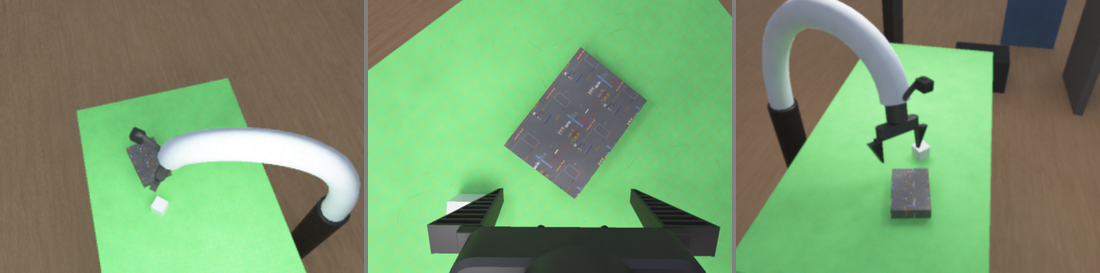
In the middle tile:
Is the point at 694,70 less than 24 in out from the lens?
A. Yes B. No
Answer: A
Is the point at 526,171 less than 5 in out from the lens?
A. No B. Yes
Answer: A
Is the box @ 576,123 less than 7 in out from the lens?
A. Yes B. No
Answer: B
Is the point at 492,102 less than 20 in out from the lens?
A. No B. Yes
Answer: B
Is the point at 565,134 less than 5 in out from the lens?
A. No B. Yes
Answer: A
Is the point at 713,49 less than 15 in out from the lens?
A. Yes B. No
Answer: A
